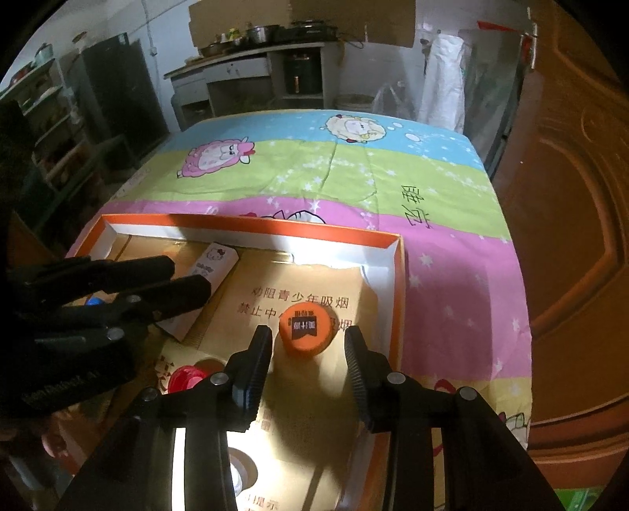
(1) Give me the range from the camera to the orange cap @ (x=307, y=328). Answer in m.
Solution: Approximately 0.128 m
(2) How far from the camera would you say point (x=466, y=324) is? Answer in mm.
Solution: Approximately 136 mm
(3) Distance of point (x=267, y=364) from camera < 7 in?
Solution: Yes
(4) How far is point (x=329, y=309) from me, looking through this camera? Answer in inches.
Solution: Approximately 5.7 in
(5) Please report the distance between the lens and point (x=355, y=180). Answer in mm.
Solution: Approximately 227 mm
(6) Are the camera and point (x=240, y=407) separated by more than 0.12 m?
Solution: No
